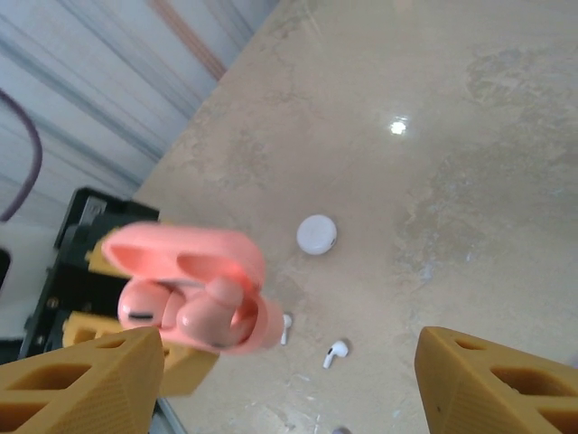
Determine the additional camera distance of the round white case at (316, 235) over the white earbuds at (336, 351). (Unit: centimeters) 6.2 cm
Determine the additional camera distance of the spot at (68, 174) over the spot at (265, 216). (Unit: centimeters) 16.0 cm
Determine the additional camera distance of the spot at (272, 127) over the spot at (135, 362). (Unit: centimeters) 49.2 cm
Determine the additional camera distance of the spot at (97, 98) over the spot at (172, 402). (Unit: centimeters) 19.9 cm
